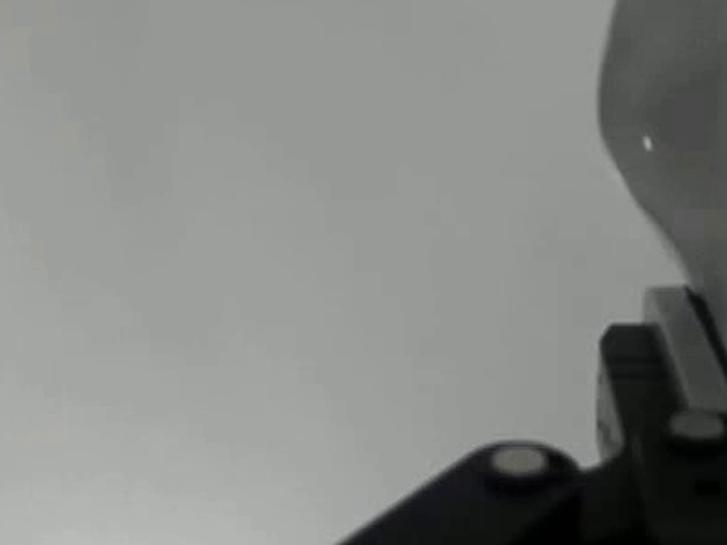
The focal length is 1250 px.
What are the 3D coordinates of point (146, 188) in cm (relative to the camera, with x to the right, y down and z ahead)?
(-3.8, -1.5, 22.7)

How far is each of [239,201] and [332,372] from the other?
0.04 meters

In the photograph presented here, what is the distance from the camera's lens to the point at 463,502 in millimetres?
116

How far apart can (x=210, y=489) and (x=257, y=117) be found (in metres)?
0.08

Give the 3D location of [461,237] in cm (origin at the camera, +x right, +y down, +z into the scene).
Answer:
(1.9, -0.7, 23.2)

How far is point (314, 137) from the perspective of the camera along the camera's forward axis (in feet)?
0.73

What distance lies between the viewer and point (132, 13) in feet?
0.71

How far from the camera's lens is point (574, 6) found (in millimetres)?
215

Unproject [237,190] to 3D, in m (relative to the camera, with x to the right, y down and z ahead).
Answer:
(-0.022, -0.015, 0.228)

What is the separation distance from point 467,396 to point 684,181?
9.1 centimetres

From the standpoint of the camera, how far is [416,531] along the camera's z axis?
0.11 meters

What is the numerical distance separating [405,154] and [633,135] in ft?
0.21

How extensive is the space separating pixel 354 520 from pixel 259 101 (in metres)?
0.09

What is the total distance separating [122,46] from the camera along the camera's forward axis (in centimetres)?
21.8

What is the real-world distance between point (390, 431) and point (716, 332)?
0.11 metres

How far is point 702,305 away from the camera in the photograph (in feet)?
0.52

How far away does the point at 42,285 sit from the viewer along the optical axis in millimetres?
235

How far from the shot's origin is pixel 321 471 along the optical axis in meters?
0.25
